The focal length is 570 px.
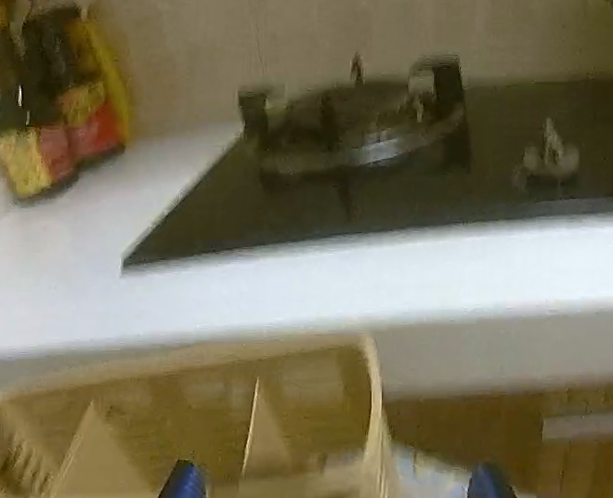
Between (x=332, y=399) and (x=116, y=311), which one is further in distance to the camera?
(x=116, y=311)

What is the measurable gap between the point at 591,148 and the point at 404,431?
0.27m

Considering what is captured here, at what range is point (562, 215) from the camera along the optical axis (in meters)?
0.34

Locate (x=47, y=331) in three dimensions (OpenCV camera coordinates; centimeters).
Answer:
(-17.8, 5.1, 36.3)

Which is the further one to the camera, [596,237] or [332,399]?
[596,237]

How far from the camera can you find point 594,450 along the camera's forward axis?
0.32m

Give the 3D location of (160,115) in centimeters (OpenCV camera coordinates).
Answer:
(-23.7, -22.1, 89.6)

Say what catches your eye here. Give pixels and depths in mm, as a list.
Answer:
- white counter (436, 282): 301 mm
- black gas hob (529, 172): 377 mm

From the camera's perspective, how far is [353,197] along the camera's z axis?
42.8 cm

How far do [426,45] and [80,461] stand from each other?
0.72 m

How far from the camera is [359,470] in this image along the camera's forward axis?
158 millimetres

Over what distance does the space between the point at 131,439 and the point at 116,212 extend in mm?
349

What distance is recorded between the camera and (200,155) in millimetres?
671

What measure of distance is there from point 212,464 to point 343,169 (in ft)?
0.98

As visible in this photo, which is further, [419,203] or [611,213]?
[419,203]

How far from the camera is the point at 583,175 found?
37.1 centimetres

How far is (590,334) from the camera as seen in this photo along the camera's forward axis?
0.26m

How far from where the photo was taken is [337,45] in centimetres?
79.9
